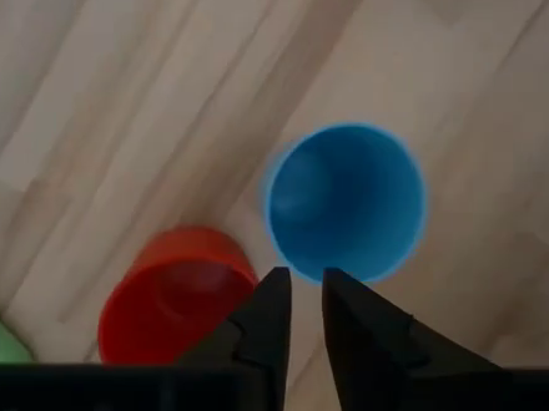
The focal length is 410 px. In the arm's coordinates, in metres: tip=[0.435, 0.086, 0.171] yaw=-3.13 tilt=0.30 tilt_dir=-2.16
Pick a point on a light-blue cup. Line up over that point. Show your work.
Light-blue cup: pixel (343, 187)
Where the gripper would land: (248, 221)
Offset right in the image ~ 0.062 m
Offset up in the image ~ 0.024 m
Image right, in the arm's axes = (cos(yaw), sin(yaw)) = (cos(-3.13), sin(-3.13)) = (-1.000, -0.012)
Image up, in the arm's axes = (-sin(yaw), cos(yaw)) = (0.012, -1.000)
Move = offset right * image right + offset up * image up = 0.062 * (-1.000, -0.012) + 0.024 * (0.012, -1.000) = (-0.062, -0.025) m
Target = tip + move = (0.435, 0.086) + (-0.062, -0.025) = (0.373, 0.061) m
Length of the move = sqrt((-0.062)**2 + (-0.025)**2) = 0.067 m
Lined up before moving (within 0.02 m)? 0.067 >= 0.02, so no
